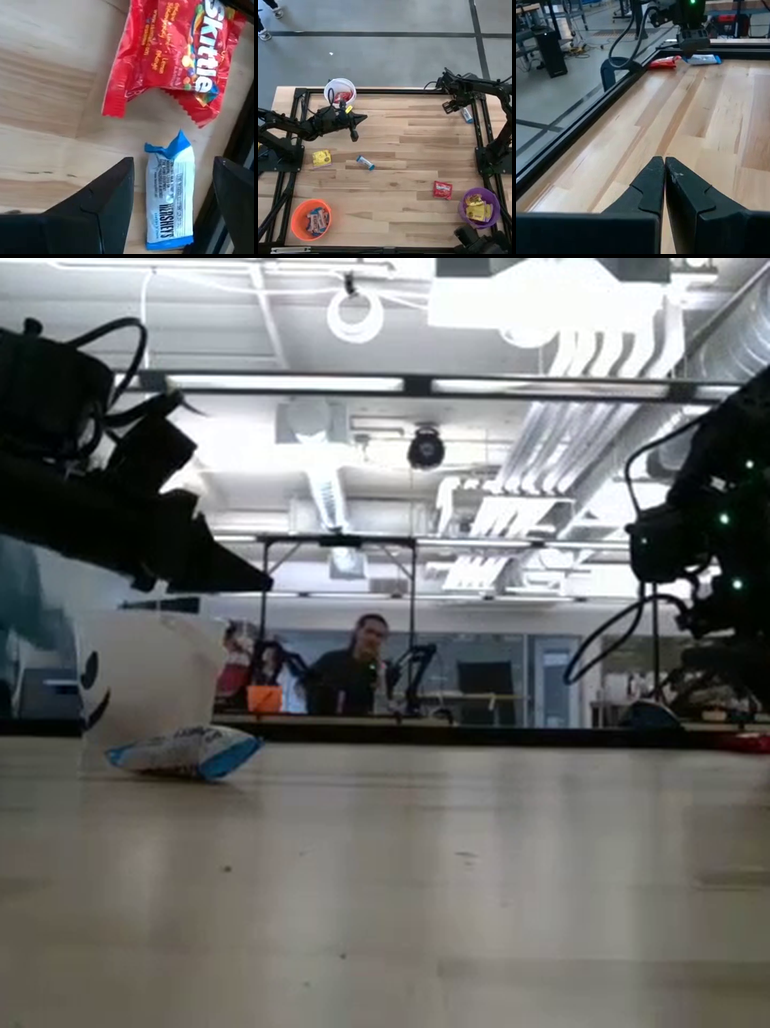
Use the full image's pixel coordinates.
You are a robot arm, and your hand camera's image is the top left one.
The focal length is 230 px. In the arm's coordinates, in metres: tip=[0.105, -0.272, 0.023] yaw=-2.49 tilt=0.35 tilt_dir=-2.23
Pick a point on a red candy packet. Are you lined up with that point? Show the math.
Red candy packet: at (171, 52)
Where the gripper would land: (162, 151)
Offset right in the image ≈ 0.003 m
Offset up in the image ≈ 0.052 m
Image right, in the arm's axes = (cos(yaw), sin(yaw)) = (cos(-2.49), sin(-2.49)) = (-0.795, -0.606)
Image up, in the arm's axes = (-sin(yaw), cos(yaw)) = (0.606, -0.795)
Move = offset right * image right + offset up * image up = 0.003 * (-0.795, -0.606) + 0.052 * (0.606, -0.795) = (0.029, -0.043) m
Goal = tip + move = (0.105, -0.272) + (0.029, -0.043) = (0.134, -0.315) m
Length of the move = sqrt(0.029^2 + (-0.043)^2) = 0.052 m
Lined up (within 0.02 m)? 0.052 >= 0.02, so no
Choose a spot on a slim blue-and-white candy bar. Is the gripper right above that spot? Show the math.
Slim blue-and-white candy bar: at (168, 194)
Where the gripper would land: (162, 151)
Offset right in the image ≈ 0.005 m
Offset up in the image ≈ -0.029 m
Image right, in the arm's axes = (cos(yaw), sin(yaw)) = (cos(-2.49), sin(-2.49)) = (-0.795, -0.606)
Image up, in the arm's axes = (-sin(yaw), cos(yaw)) = (0.606, -0.795)
Move = offset right * image right + offset up * image up = 0.005 * (-0.795, -0.606) + (-0.029) * (0.606, -0.795) = (-0.022, 0.020) m
Goal = tip + move = (0.105, -0.272) + (-0.022, 0.020) = (0.083, -0.252) m
Length of the move = sqrt((-0.022)^2 + 0.020^2) = 0.030 m
Lined up (within 0.02 m)? 0.030 >= 0.02, so no
